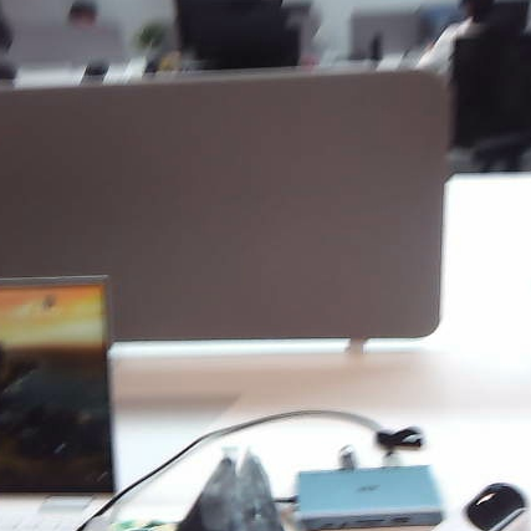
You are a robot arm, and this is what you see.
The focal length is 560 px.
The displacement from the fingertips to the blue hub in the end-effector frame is 7.3 cm right, 34.9 cm down and 23.5 cm forward.
